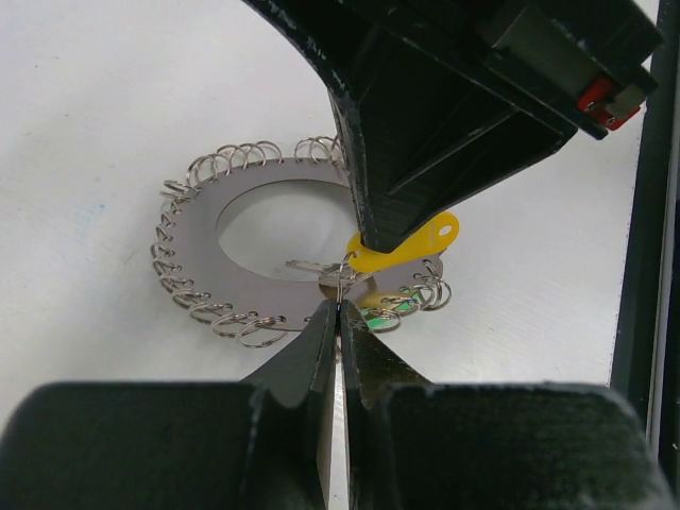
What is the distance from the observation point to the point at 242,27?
0.315 meters

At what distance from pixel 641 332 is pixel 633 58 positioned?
22.7cm

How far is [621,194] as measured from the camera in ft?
0.958

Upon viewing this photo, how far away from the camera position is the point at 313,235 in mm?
247

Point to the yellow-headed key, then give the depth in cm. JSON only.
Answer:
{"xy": [411, 241], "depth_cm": 17.1}

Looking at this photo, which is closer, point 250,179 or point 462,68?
point 462,68

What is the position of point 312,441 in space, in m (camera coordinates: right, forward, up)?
(-0.003, 0.065, -0.027)

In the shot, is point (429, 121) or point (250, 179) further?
point (250, 179)

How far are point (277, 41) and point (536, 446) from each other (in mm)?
340

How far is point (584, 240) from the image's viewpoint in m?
0.271

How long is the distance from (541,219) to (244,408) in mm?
282

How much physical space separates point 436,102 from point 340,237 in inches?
5.66

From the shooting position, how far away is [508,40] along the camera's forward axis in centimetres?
8.0

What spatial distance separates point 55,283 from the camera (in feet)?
0.715

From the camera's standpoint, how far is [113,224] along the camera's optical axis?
0.235m

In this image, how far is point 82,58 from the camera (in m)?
0.283

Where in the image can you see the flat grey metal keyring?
(197, 228)

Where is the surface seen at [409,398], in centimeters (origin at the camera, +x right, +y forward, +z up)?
(0.6, 3.5, -1.1)

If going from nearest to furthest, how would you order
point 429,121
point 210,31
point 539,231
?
point 429,121, point 539,231, point 210,31
